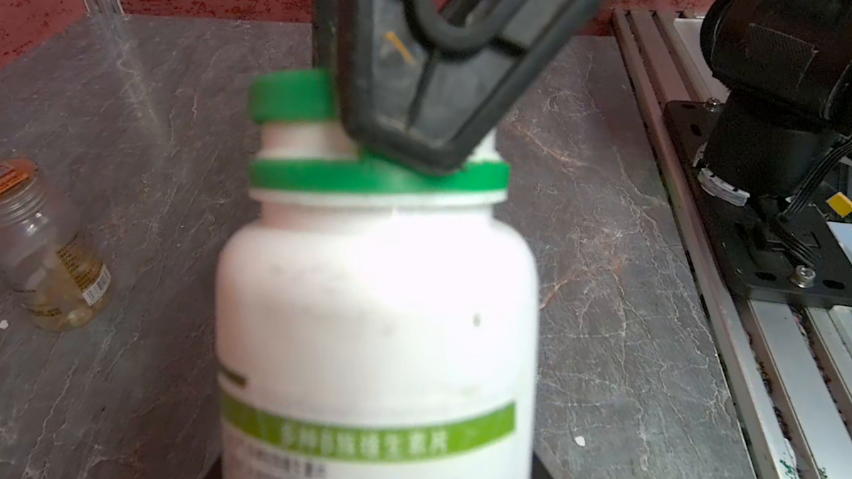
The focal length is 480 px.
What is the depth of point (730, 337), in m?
0.272
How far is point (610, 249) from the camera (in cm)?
32.5
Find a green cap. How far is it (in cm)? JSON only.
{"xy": [296, 95], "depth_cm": 6.1}
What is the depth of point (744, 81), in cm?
27.6
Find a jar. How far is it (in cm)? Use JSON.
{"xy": [35, 245], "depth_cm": 26.5}
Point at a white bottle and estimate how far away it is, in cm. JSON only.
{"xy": [376, 281], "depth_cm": 5.6}
